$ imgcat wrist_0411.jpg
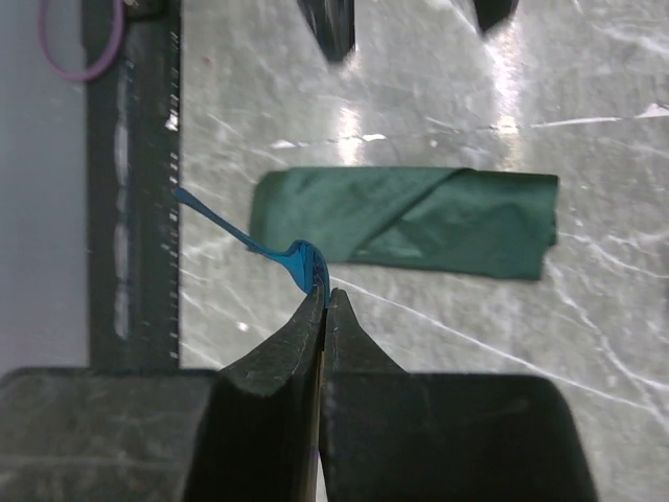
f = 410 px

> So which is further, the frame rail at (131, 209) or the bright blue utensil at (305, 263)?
the frame rail
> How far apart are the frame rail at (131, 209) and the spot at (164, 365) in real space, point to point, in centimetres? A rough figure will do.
17 centimetres
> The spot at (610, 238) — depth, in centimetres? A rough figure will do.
31 centimetres
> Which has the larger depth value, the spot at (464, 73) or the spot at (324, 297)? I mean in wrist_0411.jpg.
the spot at (464, 73)
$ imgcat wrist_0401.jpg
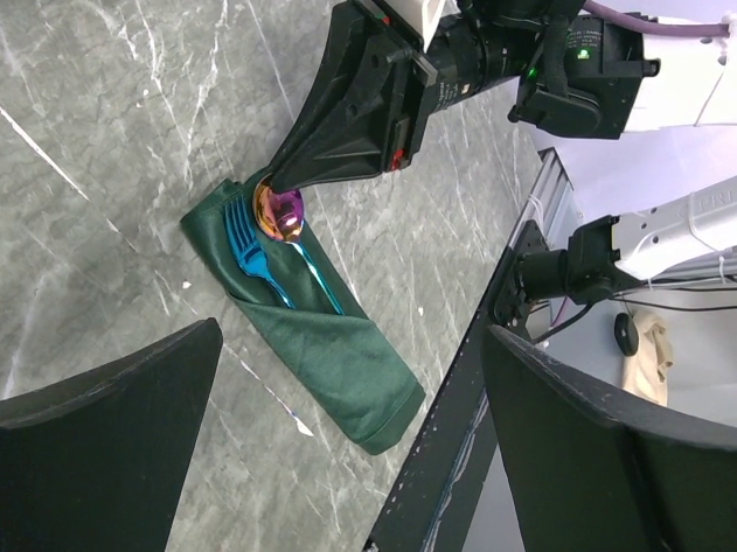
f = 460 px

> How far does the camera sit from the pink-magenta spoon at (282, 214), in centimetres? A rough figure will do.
33 centimetres
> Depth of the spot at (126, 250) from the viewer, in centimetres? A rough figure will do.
28 centimetres
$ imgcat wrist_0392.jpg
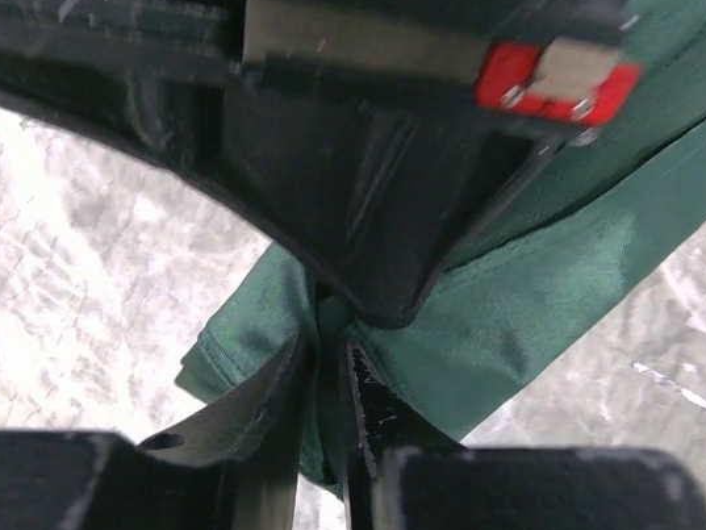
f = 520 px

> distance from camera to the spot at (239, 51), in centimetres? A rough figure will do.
7 centimetres
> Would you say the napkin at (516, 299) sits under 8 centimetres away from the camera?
no
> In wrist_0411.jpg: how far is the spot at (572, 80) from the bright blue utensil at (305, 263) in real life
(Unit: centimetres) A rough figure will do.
28 centimetres
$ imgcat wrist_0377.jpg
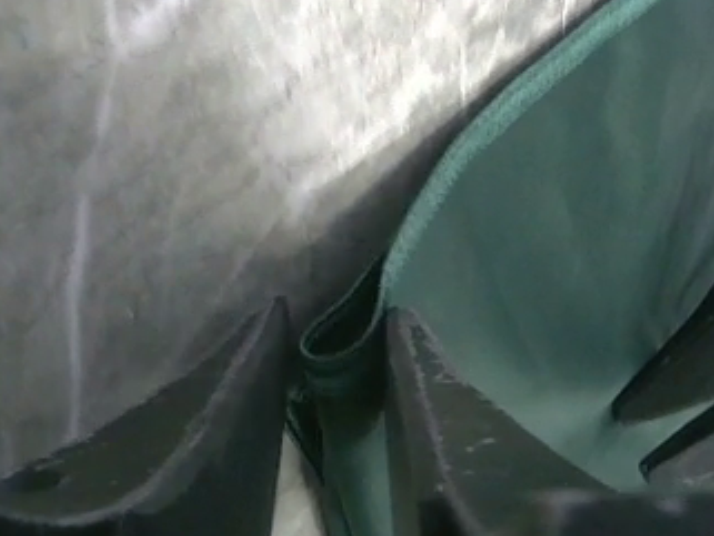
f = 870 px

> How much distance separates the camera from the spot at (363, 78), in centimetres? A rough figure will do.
16 centimetres
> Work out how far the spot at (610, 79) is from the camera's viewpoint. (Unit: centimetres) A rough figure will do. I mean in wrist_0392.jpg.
6 centimetres
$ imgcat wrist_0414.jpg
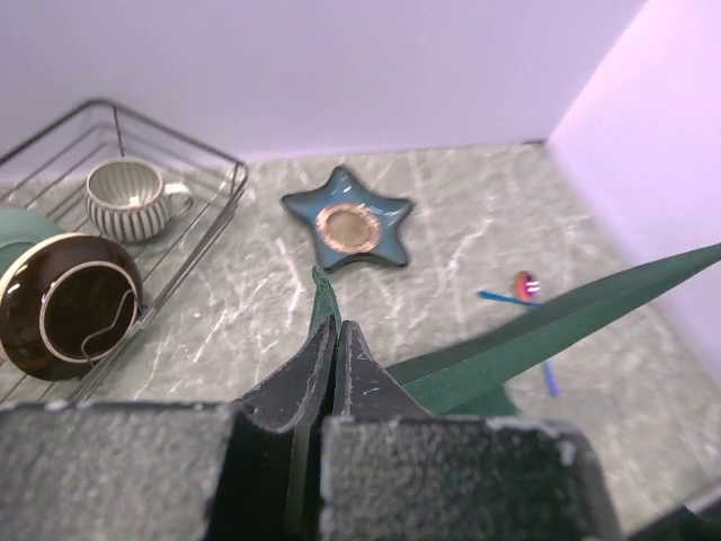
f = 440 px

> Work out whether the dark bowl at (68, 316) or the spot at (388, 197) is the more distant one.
the spot at (388, 197)
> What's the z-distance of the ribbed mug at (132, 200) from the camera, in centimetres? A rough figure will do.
60 centimetres
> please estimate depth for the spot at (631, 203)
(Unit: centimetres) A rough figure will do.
87 centimetres
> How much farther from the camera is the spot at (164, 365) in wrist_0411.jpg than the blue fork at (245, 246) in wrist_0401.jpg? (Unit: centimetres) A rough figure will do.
11 centimetres
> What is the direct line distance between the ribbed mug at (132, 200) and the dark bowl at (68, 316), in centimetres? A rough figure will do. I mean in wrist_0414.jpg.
21 centimetres
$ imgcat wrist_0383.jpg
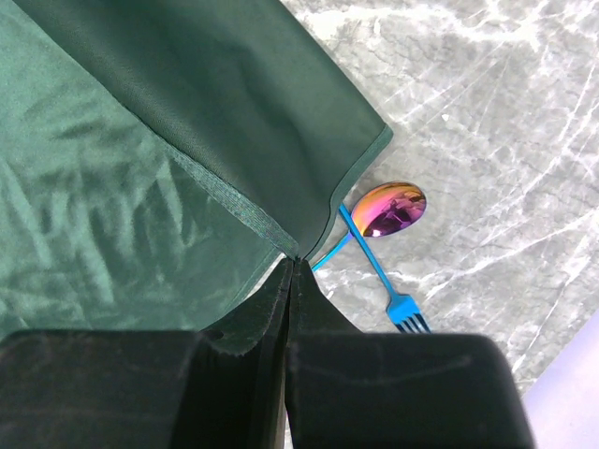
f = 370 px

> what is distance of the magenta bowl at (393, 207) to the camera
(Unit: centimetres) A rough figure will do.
24 centimetres
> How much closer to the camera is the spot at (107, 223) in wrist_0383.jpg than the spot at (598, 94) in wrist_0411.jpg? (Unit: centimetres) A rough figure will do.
8 centimetres
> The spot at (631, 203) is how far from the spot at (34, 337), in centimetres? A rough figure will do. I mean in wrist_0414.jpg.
98 centimetres
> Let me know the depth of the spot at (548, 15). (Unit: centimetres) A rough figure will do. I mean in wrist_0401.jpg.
28 centimetres
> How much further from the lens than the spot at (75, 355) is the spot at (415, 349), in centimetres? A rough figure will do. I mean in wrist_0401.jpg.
20 centimetres
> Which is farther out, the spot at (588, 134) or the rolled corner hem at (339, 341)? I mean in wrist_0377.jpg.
the spot at (588, 134)
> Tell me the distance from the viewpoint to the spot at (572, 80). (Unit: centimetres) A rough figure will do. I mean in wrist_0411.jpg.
32 centimetres
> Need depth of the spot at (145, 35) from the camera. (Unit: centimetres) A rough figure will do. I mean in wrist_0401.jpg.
31 centimetres
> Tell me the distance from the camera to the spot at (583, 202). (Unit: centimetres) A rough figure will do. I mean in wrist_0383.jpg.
31 centimetres
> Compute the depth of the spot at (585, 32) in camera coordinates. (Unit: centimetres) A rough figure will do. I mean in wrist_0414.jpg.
78 centimetres
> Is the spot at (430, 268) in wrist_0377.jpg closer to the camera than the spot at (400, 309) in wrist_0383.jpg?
yes
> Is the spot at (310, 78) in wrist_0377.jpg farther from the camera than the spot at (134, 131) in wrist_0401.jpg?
no
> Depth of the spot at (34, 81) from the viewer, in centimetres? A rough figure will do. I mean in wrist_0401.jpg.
26 centimetres
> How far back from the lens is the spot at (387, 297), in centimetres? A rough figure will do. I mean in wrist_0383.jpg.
30 centimetres
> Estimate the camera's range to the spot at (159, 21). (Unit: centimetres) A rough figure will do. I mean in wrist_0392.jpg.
6 centimetres
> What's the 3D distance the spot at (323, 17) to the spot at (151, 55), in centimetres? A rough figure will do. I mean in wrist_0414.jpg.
23 centimetres
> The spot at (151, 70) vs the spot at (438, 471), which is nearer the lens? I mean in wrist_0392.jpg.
the spot at (438, 471)
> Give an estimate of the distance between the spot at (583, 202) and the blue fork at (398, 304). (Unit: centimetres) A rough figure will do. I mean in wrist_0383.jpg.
18 centimetres
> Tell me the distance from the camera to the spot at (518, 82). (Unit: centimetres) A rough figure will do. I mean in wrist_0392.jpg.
6 centimetres
